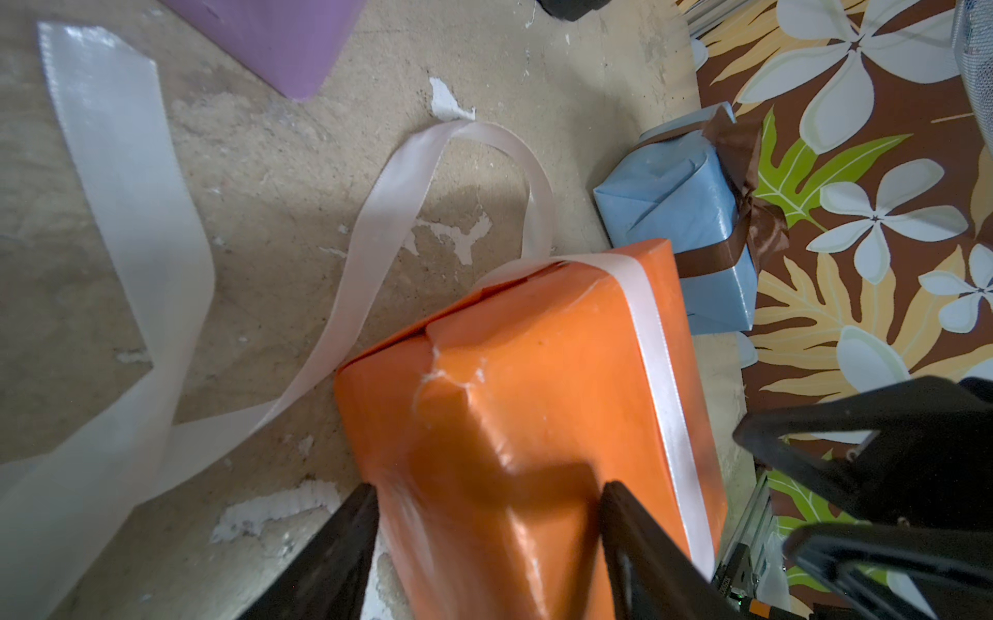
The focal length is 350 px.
Starting from the current fingertip position, how should the arm move in the gripper frame to reach the orange box seen at [498, 412]? (Unit: centimetres)
Answer: 0.1 cm to the right, then 3.6 cm up, then 0.6 cm back
The light blue box seen at [663, 197] within 10 cm of the fingers' ends?
Answer: nope
With depth held fixed, what translation aligns the gripper with the brown ribbon seen at [736, 138]? (Unit: centimetres)
Answer: 15.2 cm to the right, then 7.8 cm up
Left/right offset of the white ribbon seen at [105, 489] with respect to the end effector? (Unit: centimetres)
Answer: 9.5 cm to the left
what is distance of the white ribbon seen at [105, 489] to the camera
(Unit: centimetres)
Answer: 8.5 cm
